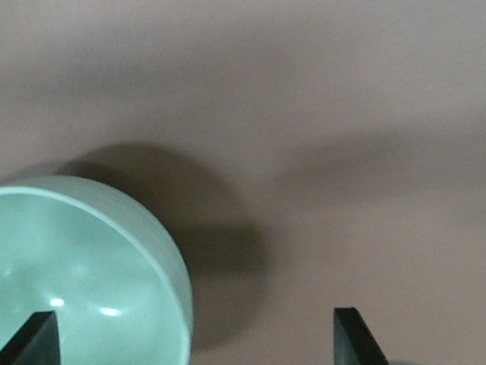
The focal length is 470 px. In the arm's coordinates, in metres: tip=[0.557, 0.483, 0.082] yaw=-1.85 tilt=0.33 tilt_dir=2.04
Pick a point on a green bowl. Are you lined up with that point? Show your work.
Green bowl: at (64, 245)
Where the gripper would land: (245, 210)
Error right in the picture ≈ -0.097 m
Error up in the picture ≈ -0.024 m
Picture right, in the arm's axes = (cos(yaw), sin(yaw)) = (cos(-1.85), sin(-1.85)) = (-0.276, -0.961)
Picture up, in the arm's axes = (-sin(yaw), cos(yaw)) = (0.961, -0.276)
Move = error right × picture right + error up × picture up = -0.097 × (-0.276, -0.961) + (-0.024) × (0.961, -0.276) = (0.004, 0.100) m
New position = tip + move = (0.557, 0.483) + (0.004, 0.100) = (0.561, 0.583) m
Distance to move = √(0.004² + 0.100²) = 0.100 m
Lined up (within 0.02 m)? 0.100 ≥ 0.02, so no
